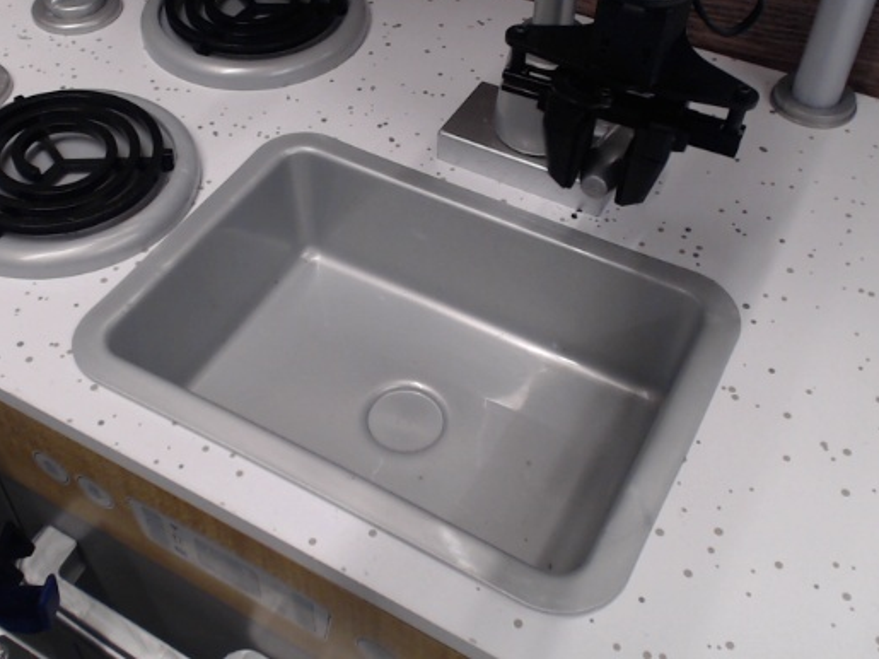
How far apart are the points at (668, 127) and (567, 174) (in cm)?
5.8
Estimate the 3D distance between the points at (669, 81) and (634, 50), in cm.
2.2
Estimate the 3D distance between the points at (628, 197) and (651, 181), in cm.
1.5
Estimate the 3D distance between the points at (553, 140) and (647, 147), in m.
0.041
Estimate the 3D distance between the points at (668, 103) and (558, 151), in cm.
5.2
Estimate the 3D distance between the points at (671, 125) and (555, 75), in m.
0.052
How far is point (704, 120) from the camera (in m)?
0.422
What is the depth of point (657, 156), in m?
0.426
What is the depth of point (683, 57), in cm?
42.1
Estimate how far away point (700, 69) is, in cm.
41.6
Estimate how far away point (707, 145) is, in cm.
42.3
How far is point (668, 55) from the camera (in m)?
0.416
